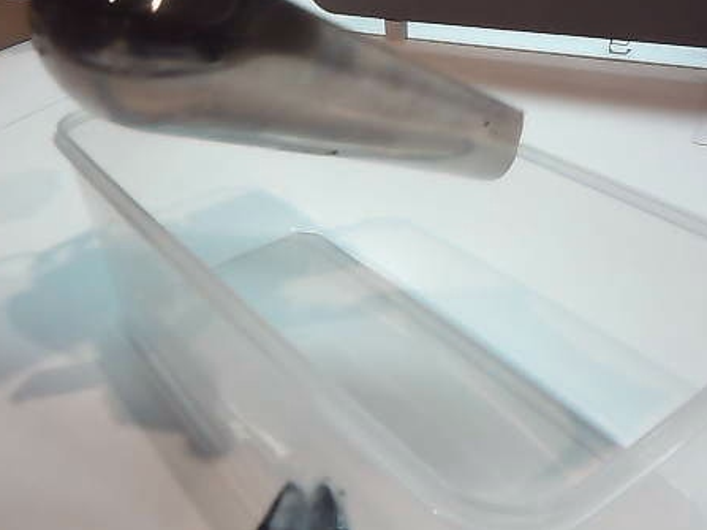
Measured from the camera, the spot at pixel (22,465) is 30.1 centimetres away.
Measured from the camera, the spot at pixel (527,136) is 52.5 centimetres away.
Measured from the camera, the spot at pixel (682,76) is 59.4 centimetres away.
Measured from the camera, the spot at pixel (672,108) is 54.5 centimetres away.
